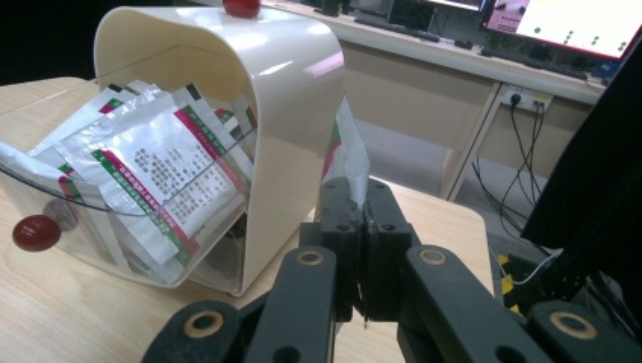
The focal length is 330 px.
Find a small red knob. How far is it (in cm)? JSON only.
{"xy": [37, 230], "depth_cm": 14.8}
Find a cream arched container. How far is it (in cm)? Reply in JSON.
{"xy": [268, 56], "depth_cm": 19.4}
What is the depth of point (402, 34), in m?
1.517
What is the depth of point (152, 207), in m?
0.157
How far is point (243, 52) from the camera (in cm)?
17.6
